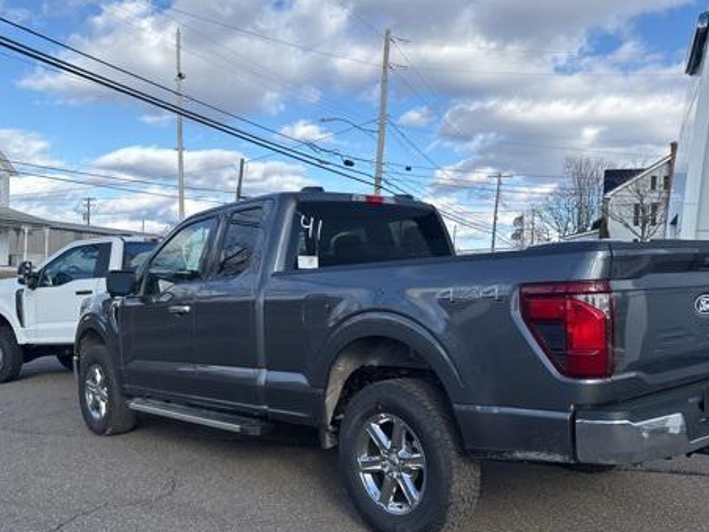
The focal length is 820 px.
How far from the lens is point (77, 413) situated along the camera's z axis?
857cm

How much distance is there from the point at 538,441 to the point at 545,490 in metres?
1.79

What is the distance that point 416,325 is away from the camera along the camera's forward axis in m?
4.35

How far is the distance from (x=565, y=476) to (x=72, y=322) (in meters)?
6.92

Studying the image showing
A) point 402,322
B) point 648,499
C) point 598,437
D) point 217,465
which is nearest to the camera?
point 598,437

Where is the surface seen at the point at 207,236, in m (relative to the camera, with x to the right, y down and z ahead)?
(-1.13, -0.23, 6.29)

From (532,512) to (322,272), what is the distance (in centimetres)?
197

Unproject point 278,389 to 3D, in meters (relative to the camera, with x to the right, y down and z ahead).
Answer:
(-0.49, 0.80, 5.27)

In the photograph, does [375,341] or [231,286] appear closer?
[375,341]

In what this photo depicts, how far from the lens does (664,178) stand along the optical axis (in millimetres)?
55980

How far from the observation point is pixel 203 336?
19.6 ft

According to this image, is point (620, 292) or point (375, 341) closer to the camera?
point (620, 292)

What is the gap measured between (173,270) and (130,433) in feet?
6.03

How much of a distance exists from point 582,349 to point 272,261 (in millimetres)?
2439

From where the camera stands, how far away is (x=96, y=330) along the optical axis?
741 centimetres

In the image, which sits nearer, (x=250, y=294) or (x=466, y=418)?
(x=466, y=418)

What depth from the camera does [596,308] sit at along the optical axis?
3.70m

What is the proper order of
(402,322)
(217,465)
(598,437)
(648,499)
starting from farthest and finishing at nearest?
(217,465) → (648,499) → (402,322) → (598,437)

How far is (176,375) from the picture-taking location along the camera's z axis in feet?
20.5

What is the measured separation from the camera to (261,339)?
17.7 feet

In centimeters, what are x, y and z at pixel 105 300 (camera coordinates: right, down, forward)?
(-223, 31, 732)

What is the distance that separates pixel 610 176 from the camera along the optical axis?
216 feet

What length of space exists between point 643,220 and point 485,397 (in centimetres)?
4645
